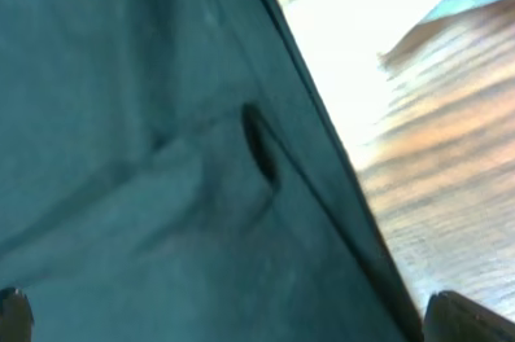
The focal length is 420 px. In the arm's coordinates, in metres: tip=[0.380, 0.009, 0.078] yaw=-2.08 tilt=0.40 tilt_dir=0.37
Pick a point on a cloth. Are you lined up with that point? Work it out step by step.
Cloth: pixel (51, 159)
Going straight down, the gripper lands at: (291, 207)
Error right in the image ~ -0.123 m
Error up in the image ~ 0.011 m
Image right, in the arm's axes = (cos(yaw), sin(yaw)) = (cos(-2.08), sin(-2.08)) = (-0.487, -0.873)
Image up, in the arm's axes = (-sin(yaw), cos(yaw)) = (0.873, -0.487)
Move = error right * image right + error up * image up = -0.123 * (-0.487, -0.873) + 0.011 * (0.873, -0.487) = (0.070, 0.102) m
New position = tip + move = (0.380, 0.009) + (0.070, 0.102) = (0.450, 0.111) m
Distance to move = sqrt(0.070**2 + 0.102**2) = 0.124 m
Lined up (within 0.02 m)? 0.124 >= 0.02, so no
